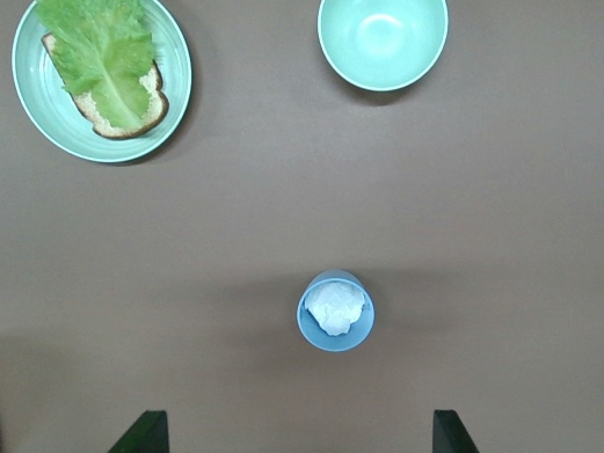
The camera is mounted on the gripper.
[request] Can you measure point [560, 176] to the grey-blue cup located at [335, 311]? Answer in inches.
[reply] Just about 12.5 inches.
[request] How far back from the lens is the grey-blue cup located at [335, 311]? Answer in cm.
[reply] About 50.7 centimeters.
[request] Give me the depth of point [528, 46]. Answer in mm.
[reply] It's 517 millimeters away.
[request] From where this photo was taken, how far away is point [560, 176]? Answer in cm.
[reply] Roughly 52.9 centimeters from the viewpoint.
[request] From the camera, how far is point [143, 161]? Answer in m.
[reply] The camera is 0.562 meters from point [143, 161].
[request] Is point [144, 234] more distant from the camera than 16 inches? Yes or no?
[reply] Yes
